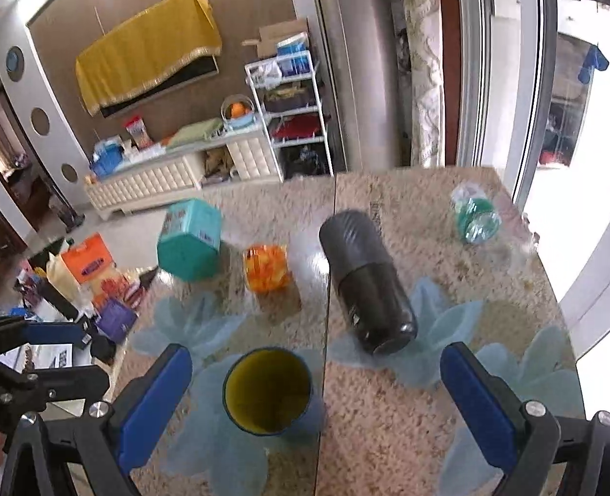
Operator: Give me the direct distance from the surface at [211, 254] to the speckled table at [378, 415]. [millimetres] Roughly is fine. Leave out the unit.
Robot: 318
Operator: So how far away from us is the speckled table at [378, 415] in this picture? [millimetres] Roughly is fine. Leave out the unit.
Robot: 274
Operator: Taking 800 millimetres as the threshold, is the surface at [118, 387] beyond it from the camera? (yes/no)
Robot: no
Operator: camera distance: the surface at [282, 267] less than the surface at [111, 85]? (yes/no)
Robot: yes
Operator: When you look at this picture and think about how far things are from the camera, which would you say is nearer, the surface at [292, 191] or the surface at [211, 254]?
Robot: surface at [211, 254]
Operator: Need to know the nearer one: the surface at [453, 45] or the surface at [291, 31].
Robot: surface at [453, 45]
